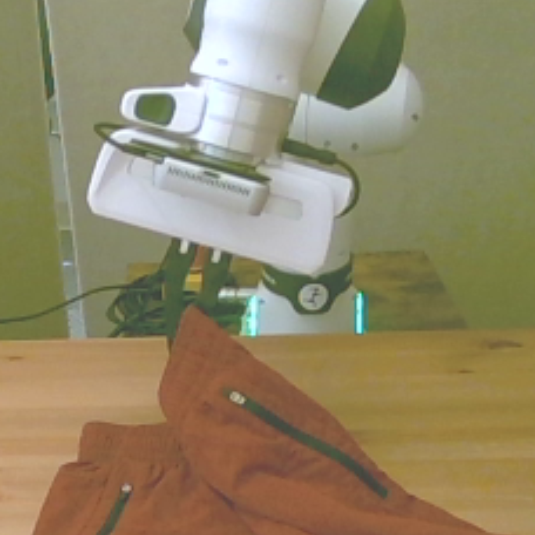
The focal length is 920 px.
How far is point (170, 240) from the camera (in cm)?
76.3
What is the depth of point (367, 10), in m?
0.744
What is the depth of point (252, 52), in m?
0.675
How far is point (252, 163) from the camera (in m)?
0.725
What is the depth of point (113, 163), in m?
0.742
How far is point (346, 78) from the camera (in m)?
0.760
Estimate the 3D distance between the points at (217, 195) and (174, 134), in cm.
5.9
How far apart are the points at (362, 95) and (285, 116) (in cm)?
10.7
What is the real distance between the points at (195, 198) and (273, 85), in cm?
10.6
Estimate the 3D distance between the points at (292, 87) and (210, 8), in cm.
8.5
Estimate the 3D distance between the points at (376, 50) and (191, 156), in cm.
17.7
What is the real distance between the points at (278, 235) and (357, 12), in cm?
19.3
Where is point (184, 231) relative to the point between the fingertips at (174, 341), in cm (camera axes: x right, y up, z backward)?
0.7, 8.6, 5.1
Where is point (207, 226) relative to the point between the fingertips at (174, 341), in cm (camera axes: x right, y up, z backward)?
2.6, 8.9, 5.7
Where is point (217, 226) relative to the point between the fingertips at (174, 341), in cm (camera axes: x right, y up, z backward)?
3.4, 8.9, 5.8
